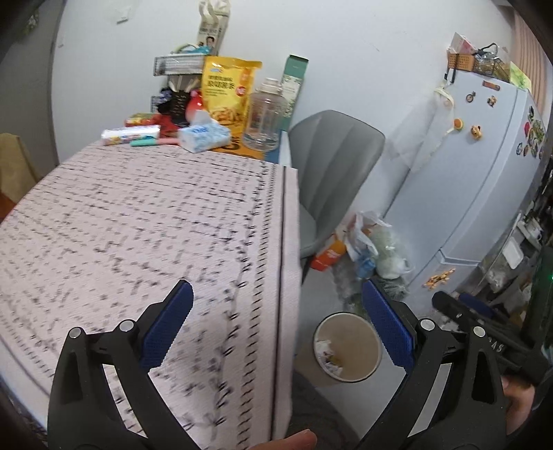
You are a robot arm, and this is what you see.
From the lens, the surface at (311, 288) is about 1193 mm away.
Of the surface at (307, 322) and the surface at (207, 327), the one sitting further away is the surface at (307, 322).
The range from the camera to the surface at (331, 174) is 858 mm.
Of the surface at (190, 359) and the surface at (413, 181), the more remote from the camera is the surface at (413, 181).
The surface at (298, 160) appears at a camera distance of 973 mm.
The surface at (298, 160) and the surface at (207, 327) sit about 881 mm from each other.
